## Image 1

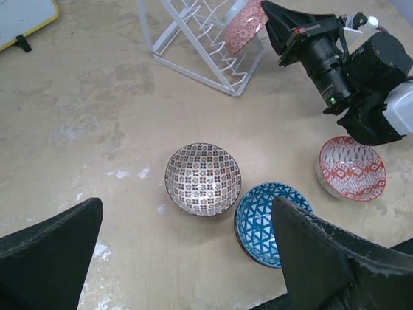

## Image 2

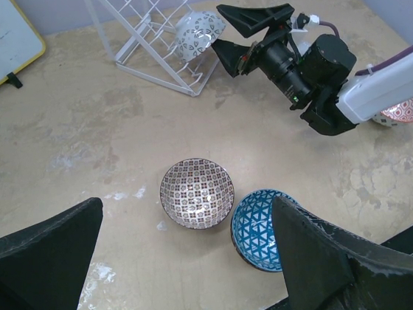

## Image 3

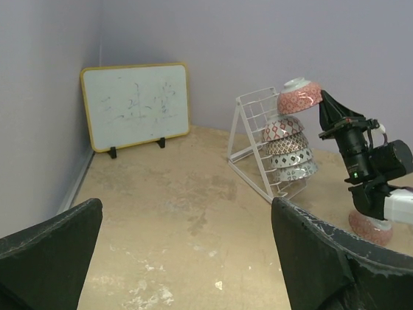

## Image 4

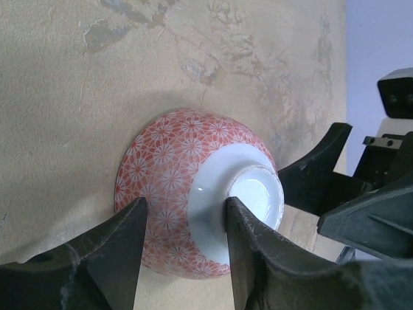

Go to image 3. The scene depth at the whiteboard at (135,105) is 0.770 m.
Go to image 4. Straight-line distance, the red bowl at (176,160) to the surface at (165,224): 0.033 m.
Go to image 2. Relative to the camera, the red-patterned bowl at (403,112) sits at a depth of 0.567 m.
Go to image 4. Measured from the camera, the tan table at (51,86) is 0.138 m away.
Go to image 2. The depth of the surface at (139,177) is 0.509 m.
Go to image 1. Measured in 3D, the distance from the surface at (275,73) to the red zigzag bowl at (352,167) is 0.249 m.
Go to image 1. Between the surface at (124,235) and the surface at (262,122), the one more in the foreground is the surface at (124,235).
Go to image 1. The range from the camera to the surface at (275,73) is 0.620 m.
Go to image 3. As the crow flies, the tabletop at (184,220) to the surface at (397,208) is 0.441 m.
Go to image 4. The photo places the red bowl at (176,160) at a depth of 0.150 m.
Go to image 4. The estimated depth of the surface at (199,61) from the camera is 0.225 m.
